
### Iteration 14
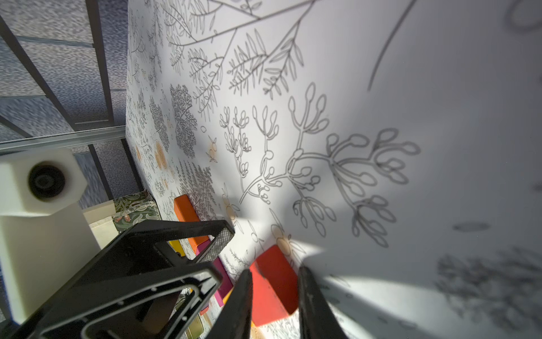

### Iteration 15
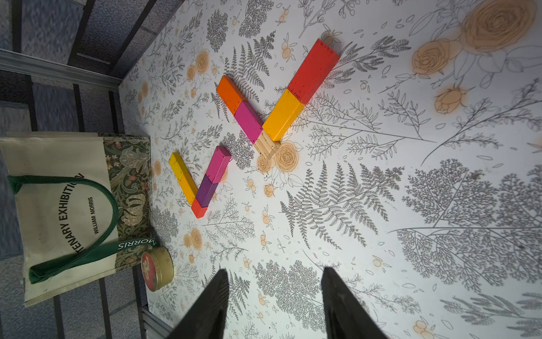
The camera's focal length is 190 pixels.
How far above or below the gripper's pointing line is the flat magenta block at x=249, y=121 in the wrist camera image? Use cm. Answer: 2.2 cm up
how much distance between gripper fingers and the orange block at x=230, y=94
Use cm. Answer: Approx. 27.5 cm
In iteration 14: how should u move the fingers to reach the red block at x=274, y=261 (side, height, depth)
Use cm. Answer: 0.0 cm left, 0.3 cm up, 0.7 cm forward
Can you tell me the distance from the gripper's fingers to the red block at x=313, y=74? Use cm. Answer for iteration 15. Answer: Approx. 20.7 cm
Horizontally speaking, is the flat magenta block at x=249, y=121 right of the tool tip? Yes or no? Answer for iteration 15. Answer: No
